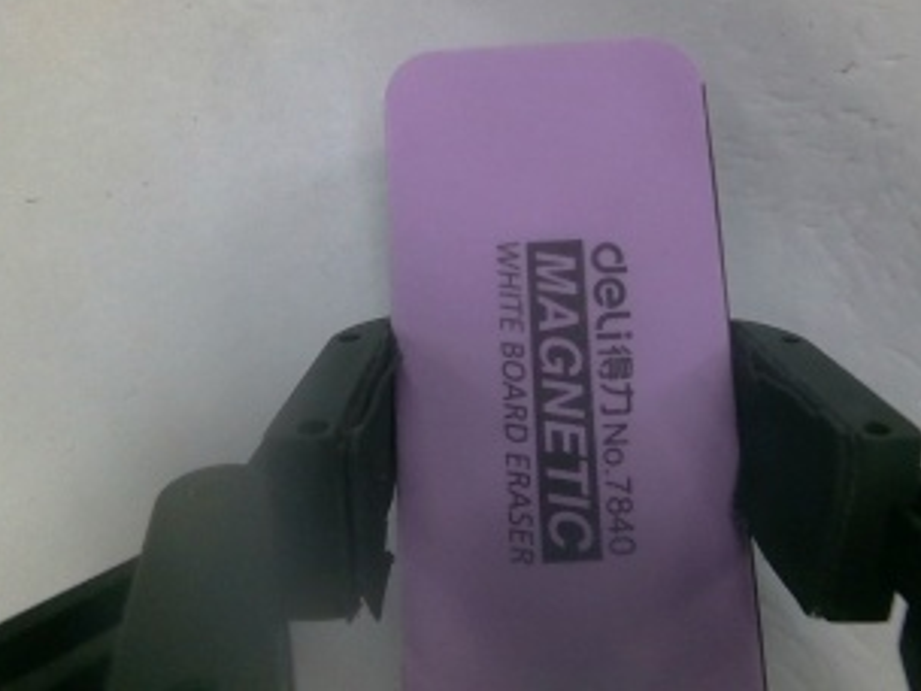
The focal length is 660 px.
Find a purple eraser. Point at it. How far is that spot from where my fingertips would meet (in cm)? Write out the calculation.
Where the fingertips would meet: at (554, 365), depth ≈ 11.2 cm
Purple eraser: at (577, 562), depth ≈ 8.0 cm
Forward = object depth - fingertip depth = 8.0 - 11.2 = -3.2 cm
Right of the fingertips ≈ 0.0 cm
Down from the fingertips ≈ 2.2 cm
Straight-line distance = sqrt(forward^2 + right^2 + down^2) = sqrt((-3.2)^2 + 0.0^2 + 2.2^2) = 3.9 cm
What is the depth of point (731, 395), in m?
0.08
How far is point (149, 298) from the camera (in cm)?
12.8
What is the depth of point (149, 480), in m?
0.12
